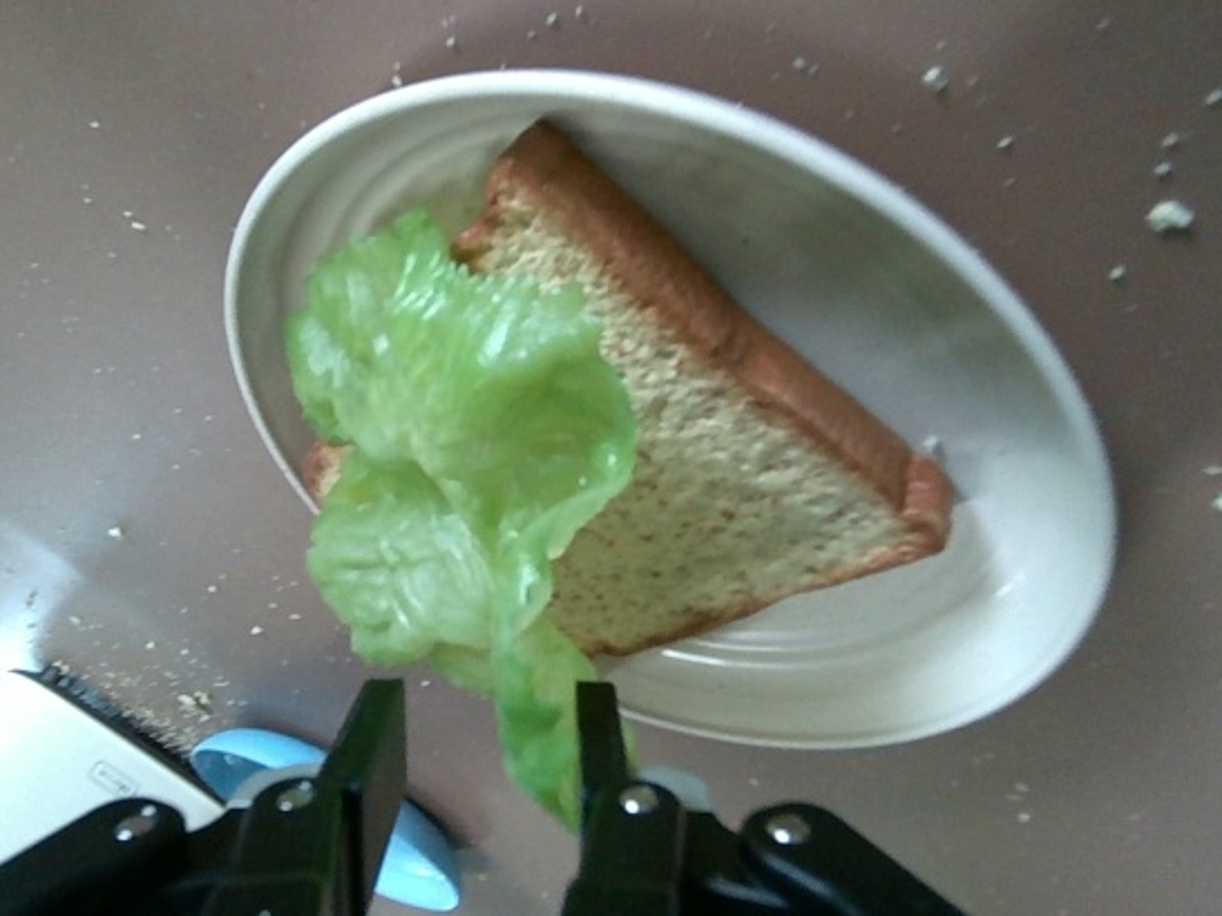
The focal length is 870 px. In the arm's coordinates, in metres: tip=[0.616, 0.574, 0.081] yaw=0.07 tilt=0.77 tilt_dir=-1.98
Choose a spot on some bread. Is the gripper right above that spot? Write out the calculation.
Bread: pixel (774, 492)
Going straight down, the gripper lands at: (601, 513)
Gap right in the picture: about 0.037 m
Gap up in the picture: about 0.022 m
Picture right, in the arm's axes = (cos(yaw), sin(yaw)) = (cos(0.07), sin(0.07)) = (0.998, 0.070)
Picture up, in the arm's axes = (-sin(yaw), cos(yaw)) = (-0.070, 0.998)
Move = gap right * picture right + gap up * picture up = 0.037 * (0.998, 0.070) + 0.022 * (-0.070, 0.998) = (0.035, 0.025) m
Target = tip + move = (0.616, 0.574) + (0.035, 0.025) = (0.651, 0.599) m
Length of the move = sqrt(0.035^2 + 0.025^2) = 0.043 m
Lined up (within 0.02 m)? 0.043 >= 0.02, so no
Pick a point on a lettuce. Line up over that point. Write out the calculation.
Lettuce: pixel (465, 383)
Going straight down, the gripper lands at: (601, 513)
Gap right in the picture: about -0.014 m
Gap up in the picture: about 0.063 m
Picture right, in the arm's axes = (cos(yaw), sin(yaw)) = (cos(0.07), sin(0.07)) = (0.998, 0.070)
Picture up, in the arm's axes = (-sin(yaw), cos(yaw)) = (-0.070, 0.998)
Move = gap right * picture right + gap up * picture up = -0.014 * (0.998, 0.070) + 0.063 * (-0.070, 0.998) = (-0.018, 0.062) m
Target = tip + move = (0.616, 0.574) + (-0.018, 0.062) = (0.598, 0.636) m
Length of the move = sqrt((-0.018)^2 + 0.062^2) = 0.065 m
Lined up to begin with (within 0.02 m)? 0.065 >= 0.02, so no
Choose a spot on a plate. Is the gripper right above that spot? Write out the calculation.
Plate: pixel (912, 651)
Going straight down, the gripper lands at: (601, 513)
Gap right in the picture: about 0.077 m
Gap up in the picture: about -0.027 m
Picture right, in the arm's axes = (cos(yaw), sin(yaw)) = (cos(0.07), sin(0.07)) = (0.998, 0.070)
Picture up, in the arm's axes = (-sin(yaw), cos(yaw)) = (-0.070, 0.998)
Move = gap right * picture right + gap up * picture up = 0.077 * (0.998, 0.070) + (-0.027) * (-0.070, 0.998) = (0.079, -0.022) m
Target = tip + move = (0.616, 0.574) + (0.079, -0.022) = (0.695, 0.552) m
Length of the move = sqrt(0.079^2 + (-0.022)^2) = 0.082 m
Lined up (within 0.02 m)? 0.082 >= 0.02, so no
